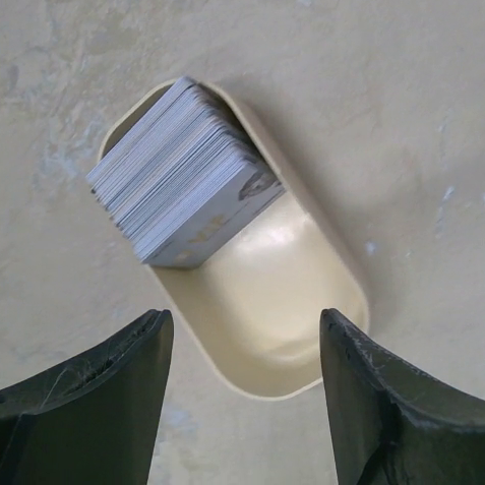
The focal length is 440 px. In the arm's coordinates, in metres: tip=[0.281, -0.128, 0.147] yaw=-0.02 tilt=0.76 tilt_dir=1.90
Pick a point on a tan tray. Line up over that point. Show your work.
Tan tray: at (250, 299)
Spot straight below the gripper: (321, 260)
Gap right in the image ~ -0.047 m
Gap up in the image ~ -0.029 m
Image right, in the arm's axes = (cos(yaw), sin(yaw)) = (cos(-0.02), sin(-0.02)) = (1.000, -0.020)
Image up, in the arm's axes = (-sin(yaw), cos(yaw)) = (0.020, 1.000)
Move = gap right * image right + gap up * image up = -0.047 * (1.000, -0.020) + (-0.029) * (0.020, 1.000) = (-0.048, -0.028) m
New position = tip + move = (0.281, -0.128) + (-0.048, -0.028) = (0.233, -0.156) m
Length of the move = sqrt((-0.048)**2 + (-0.028)**2) = 0.056 m
Lined up already (within 0.02 m)? 0.056 >= 0.02, so no
